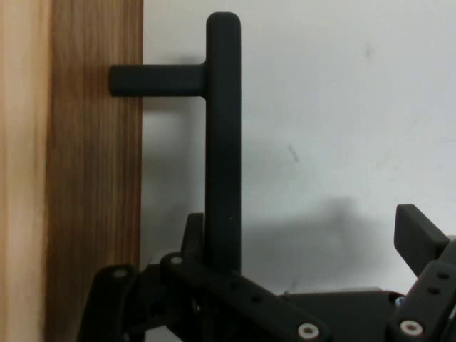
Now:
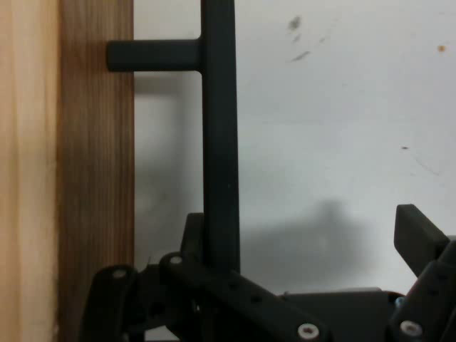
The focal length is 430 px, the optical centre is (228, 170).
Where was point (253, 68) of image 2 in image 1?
[437, 86]
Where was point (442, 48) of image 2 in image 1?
out of view
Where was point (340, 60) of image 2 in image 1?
out of view
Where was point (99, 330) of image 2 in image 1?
on the gripper
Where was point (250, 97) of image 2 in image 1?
[434, 117]
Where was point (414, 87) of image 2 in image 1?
out of view
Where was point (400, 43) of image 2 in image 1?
out of view
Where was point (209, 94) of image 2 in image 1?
moved
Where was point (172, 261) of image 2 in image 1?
on the gripper
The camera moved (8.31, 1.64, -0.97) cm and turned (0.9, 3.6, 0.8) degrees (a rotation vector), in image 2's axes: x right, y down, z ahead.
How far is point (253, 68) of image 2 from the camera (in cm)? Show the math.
In image 1: (437, 86)
Lens distortion: small
Without the rotation = (437, 86) rotated by (-0.9, -3.6, -0.8) degrees = (403, 93)
Shift in x = 403 - 253 = 150 px
Pixels from centre = 403 - 228 = 175 px
Depth = (focal length * move right - pixels from centre * move ahead) / shift = (430 * 8.31 - 175 * (-0.97)) / 150 = (3573.3 - (-169.75)) / 150 = 3743.05 / 150 = 25.0 cm
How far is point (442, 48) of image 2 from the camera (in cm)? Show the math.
In image 1: out of view, so can't triangulate
Depth by eye ≈ 25.3 cm
